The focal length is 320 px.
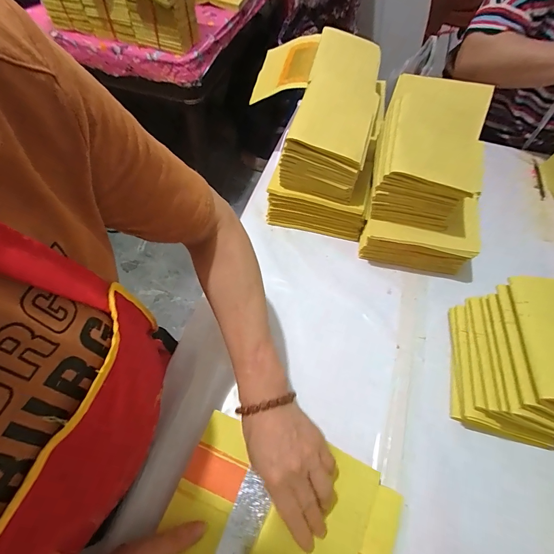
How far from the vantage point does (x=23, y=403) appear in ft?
0.56

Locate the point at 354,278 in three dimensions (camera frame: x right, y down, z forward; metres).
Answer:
(0.128, 0.002, 0.537)

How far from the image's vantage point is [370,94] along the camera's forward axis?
679 millimetres

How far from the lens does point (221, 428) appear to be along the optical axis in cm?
37.7

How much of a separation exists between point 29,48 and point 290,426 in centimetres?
32.0

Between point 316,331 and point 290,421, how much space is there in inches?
7.27

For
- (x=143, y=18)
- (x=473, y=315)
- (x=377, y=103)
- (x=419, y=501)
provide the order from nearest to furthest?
(x=419, y=501)
(x=473, y=315)
(x=377, y=103)
(x=143, y=18)

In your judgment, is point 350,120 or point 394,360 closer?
point 394,360

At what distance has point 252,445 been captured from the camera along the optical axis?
0.995ft

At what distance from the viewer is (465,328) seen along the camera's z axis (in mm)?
457

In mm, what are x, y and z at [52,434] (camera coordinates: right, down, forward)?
(-128, 90, 183)

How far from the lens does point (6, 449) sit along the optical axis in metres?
0.17

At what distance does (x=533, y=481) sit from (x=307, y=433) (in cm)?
31.9

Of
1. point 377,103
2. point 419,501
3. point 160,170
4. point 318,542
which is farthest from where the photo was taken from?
point 377,103

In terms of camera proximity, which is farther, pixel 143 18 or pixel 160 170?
pixel 143 18

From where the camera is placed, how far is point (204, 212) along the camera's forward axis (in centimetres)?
29.8

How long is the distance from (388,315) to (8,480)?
1.497 ft

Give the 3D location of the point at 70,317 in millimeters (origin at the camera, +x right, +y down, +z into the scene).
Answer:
(-120, 24, 188)

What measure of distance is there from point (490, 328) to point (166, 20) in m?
1.20

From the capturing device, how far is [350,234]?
1.862 ft

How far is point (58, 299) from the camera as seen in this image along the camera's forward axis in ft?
0.59

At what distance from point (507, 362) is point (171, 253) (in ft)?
5.09

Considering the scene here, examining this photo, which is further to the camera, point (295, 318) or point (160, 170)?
point (295, 318)
